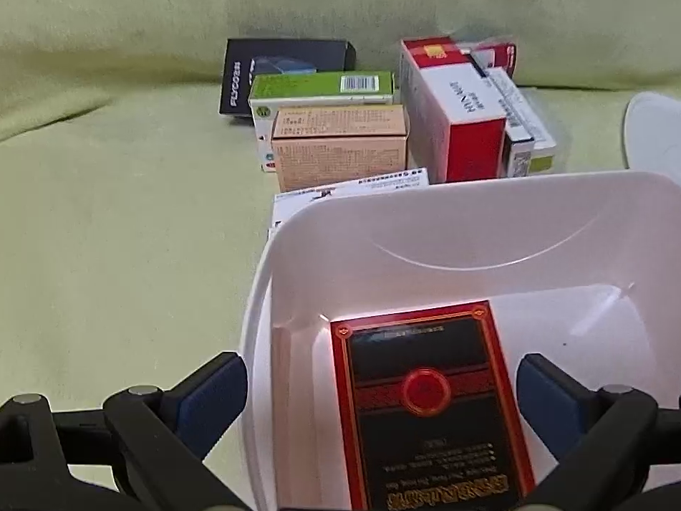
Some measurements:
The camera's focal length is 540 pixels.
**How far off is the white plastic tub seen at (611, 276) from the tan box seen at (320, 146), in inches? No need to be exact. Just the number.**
10

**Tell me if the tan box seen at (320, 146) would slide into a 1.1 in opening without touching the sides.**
No

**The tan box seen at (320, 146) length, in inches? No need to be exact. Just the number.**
4

